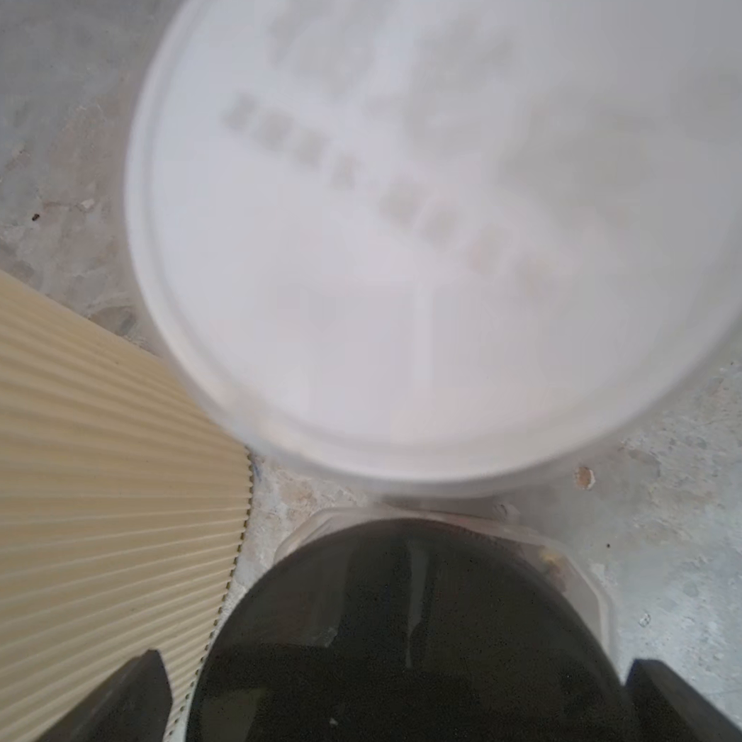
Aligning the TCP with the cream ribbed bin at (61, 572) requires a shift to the left.
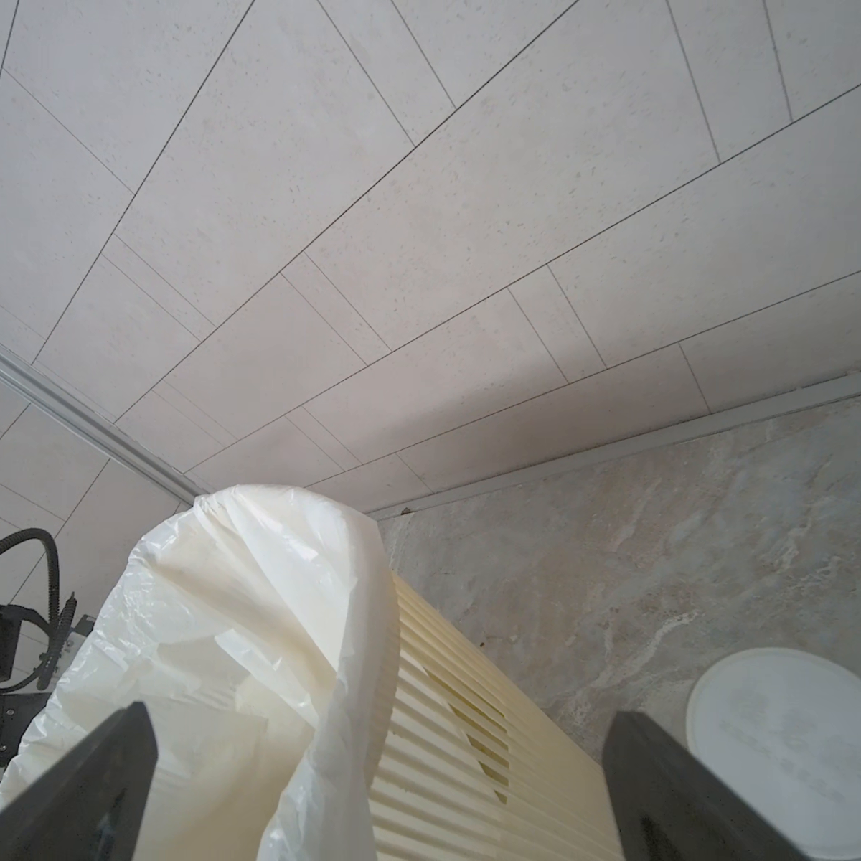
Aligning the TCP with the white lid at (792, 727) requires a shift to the right.
